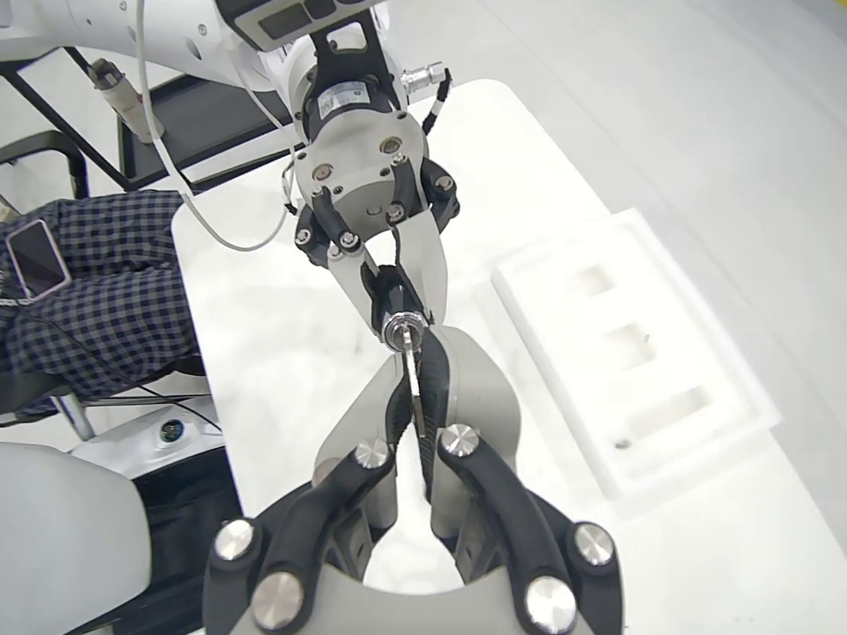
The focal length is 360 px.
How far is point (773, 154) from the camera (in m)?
1.292
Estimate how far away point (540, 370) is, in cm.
44.7
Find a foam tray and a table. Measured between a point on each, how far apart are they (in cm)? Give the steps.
Foam tray: pixel (576, 378), depth ≈ 41.3 cm
Table: pixel (712, 610), depth ≈ 35.7 cm
Gap in the image plane ≈ 28.1 cm
Depth gap = 41.3 - 35.7 = 5.6 cm
Distance = sqrt(gap in the image plane^2 + depth gap^2) = sqrt(28.1^2 + 5.6^2) = 28.7 cm
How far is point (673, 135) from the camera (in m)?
1.364
